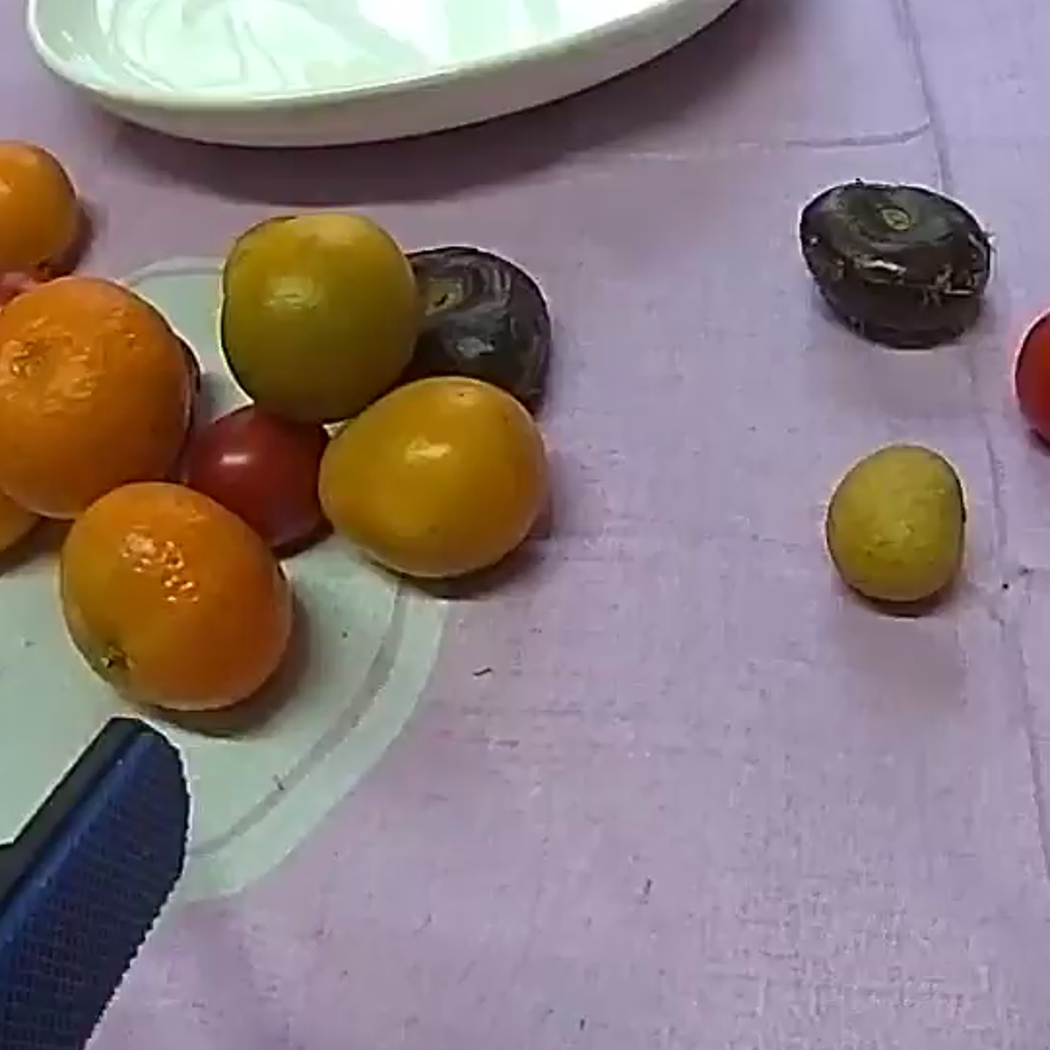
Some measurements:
### Of the two ends of the x-interval covering the biggest orange at pixel <76, 393> and the small yellow fruit at pixel <895, 525>, which, right or left, is set by the small yellow fruit at pixel <895, 525>?
Right

### A list of the two items meant to run from right to left was accidentally written left to right. Which item heads that mistaken list, the biggest orange at pixel <76, 393> or the small yellow fruit at pixel <895, 525>?
The biggest orange

### Suppose the picture is rotated 270 degrees clockwise. Is the empty white oval plate at pixel <707, 0> then in the top or bottom half?
Top

